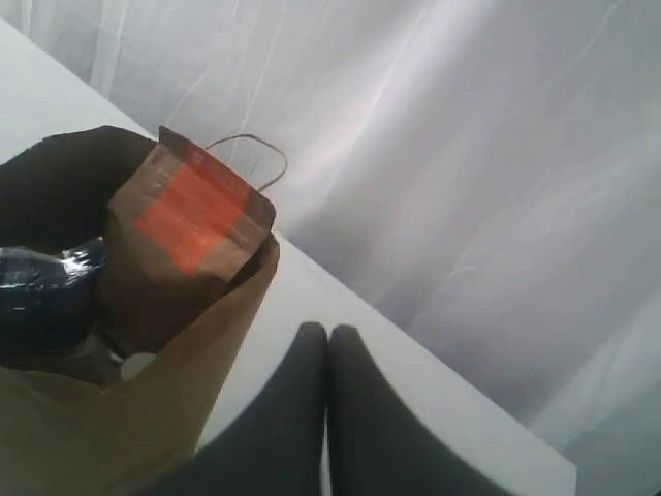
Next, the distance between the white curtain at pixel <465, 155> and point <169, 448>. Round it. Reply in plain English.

Straight-line distance, the white curtain at pixel <465, 155> to point <169, 448>: 0.53 meters.

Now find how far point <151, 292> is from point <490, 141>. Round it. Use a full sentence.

The direct distance between point <490, 141> and point <151, 292> works out to 0.49 meters.

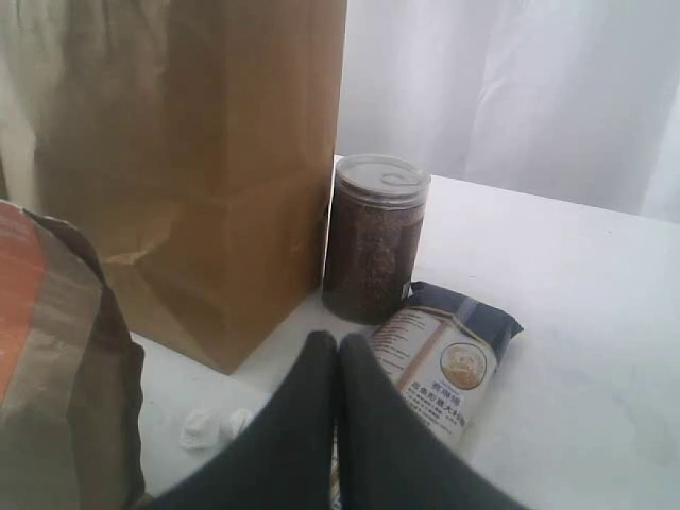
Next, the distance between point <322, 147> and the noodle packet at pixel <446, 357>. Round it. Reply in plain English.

Straight-line distance, point <322, 147> to the noodle packet at pixel <446, 357>: 0.18 meters.

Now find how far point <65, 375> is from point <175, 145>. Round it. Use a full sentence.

The direct distance between point <175, 145> and point <65, 375> works out to 0.14 meters.

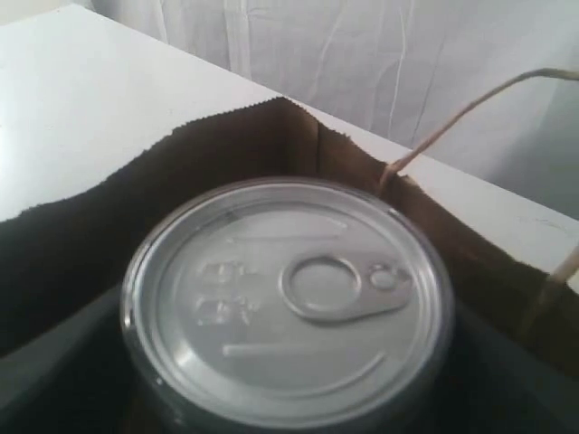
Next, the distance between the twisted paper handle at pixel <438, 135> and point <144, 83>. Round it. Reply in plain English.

Straight-line distance, the twisted paper handle at pixel <438, 135> to point <144, 83>: 0.47 meters.

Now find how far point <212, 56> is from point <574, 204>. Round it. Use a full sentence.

The direct distance between point <574, 204> and point <212, 56> works out to 0.65 meters.

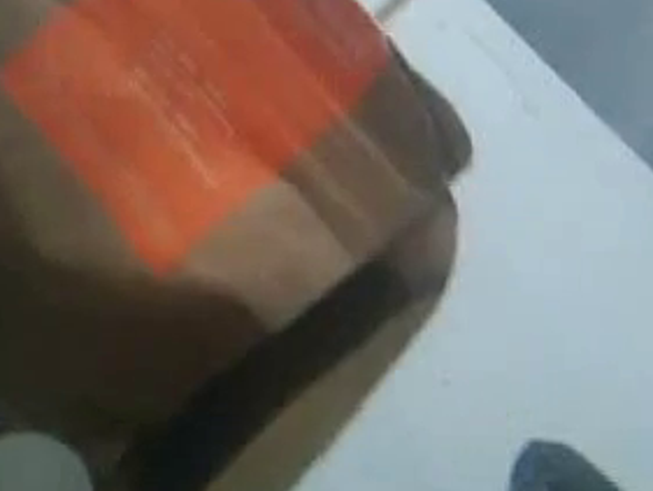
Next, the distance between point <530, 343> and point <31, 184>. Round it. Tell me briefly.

Straight-line distance, point <530, 343> to point <31, 184>: 0.36 meters.

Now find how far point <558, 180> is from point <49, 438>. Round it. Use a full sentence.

The direct distance between point <49, 438> and point <558, 180> works out to 0.40 meters.

